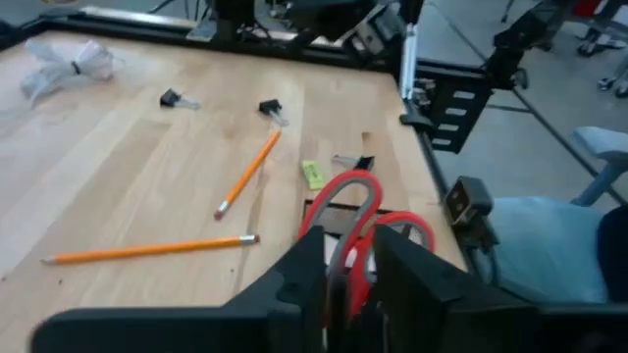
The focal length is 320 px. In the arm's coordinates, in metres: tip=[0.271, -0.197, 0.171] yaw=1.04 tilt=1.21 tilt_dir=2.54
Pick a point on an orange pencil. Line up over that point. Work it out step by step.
Orange pencil: at (234, 192)
Spot straight below the gripper: below the image
Gap right in the image ≈ -0.074 m
Gap up in the image ≈ 0.195 m
Image right, in the arm's axes = (cos(yaw), sin(yaw)) = (cos(1.04), sin(1.04)) = (0.506, 0.862)
Image up, in the arm's axes = (-sin(yaw), cos(yaw)) = (-0.862, 0.506)
Move = gap right · image right + gap up · image up = -0.074 · (0.506, 0.862) + 0.195 · (-0.862, 0.506) = (-0.206, 0.035) m
Target = tip + move = (0.271, -0.197) + (-0.206, 0.035) = (0.065, -0.162) m
Length of the move = √((-0.206)² + 0.035²) = 0.209 m
Lined up already (within 0.02 m)? 0.209 ≥ 0.02, so no
